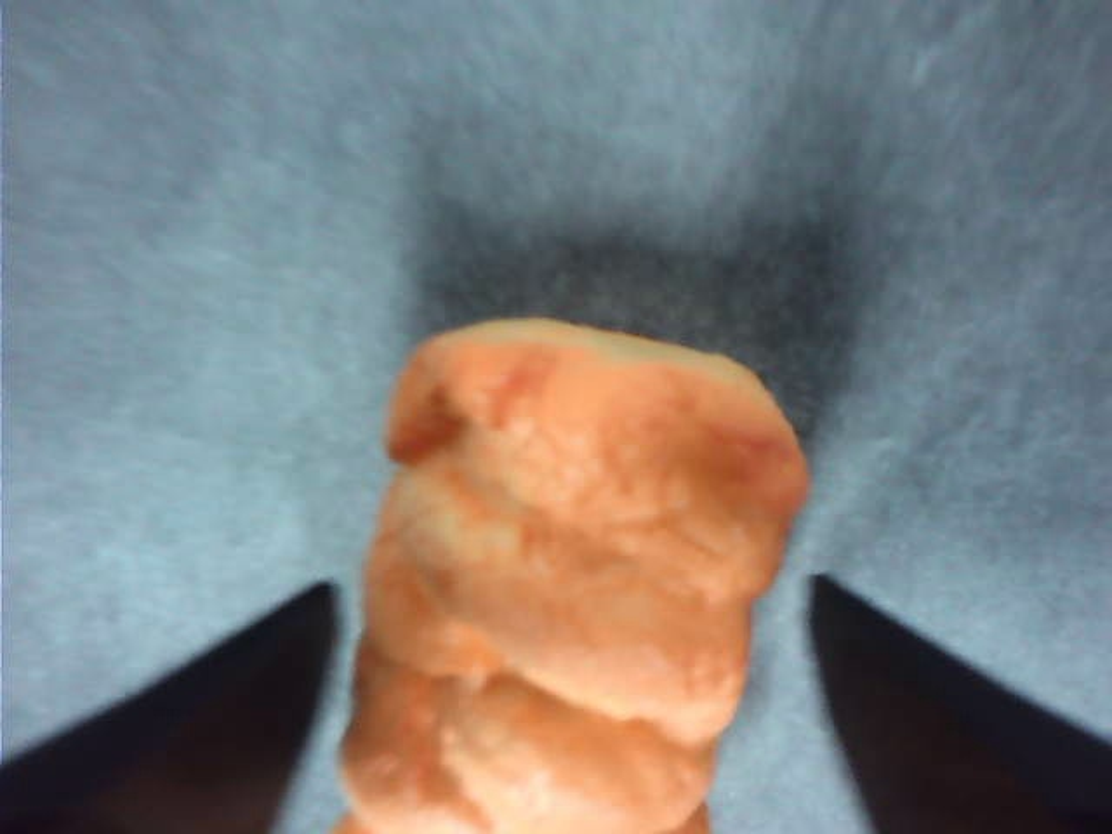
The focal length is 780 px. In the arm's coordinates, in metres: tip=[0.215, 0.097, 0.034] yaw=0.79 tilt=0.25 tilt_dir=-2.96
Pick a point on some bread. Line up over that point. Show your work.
Bread: pixel (574, 593)
Going straight down, the gripper lands at: (576, 602)
Error right in the picture ≈ 0.006 m
Error up in the picture ≈ 0.018 m
Picture right, in the arm's axes = (cos(yaw), sin(yaw)) = (cos(0.79), sin(0.79)) = (0.704, 0.710)
Picture up, in the arm's axes = (-sin(yaw), cos(yaw)) = (-0.710, 0.704)
Move = error right · picture right + error up · picture up = 0.006 · (0.704, 0.710) + 0.018 · (-0.710, 0.704) = (-0.009, 0.017) m
Goal = tip + move = (0.215, 0.097) + (-0.009, 0.017) = (0.206, 0.114) m
Distance to move = √((-0.009)² + 0.017²) = 0.019 m
Already lined up (within 0.02 m)? 0.019 < 0.02, so yes
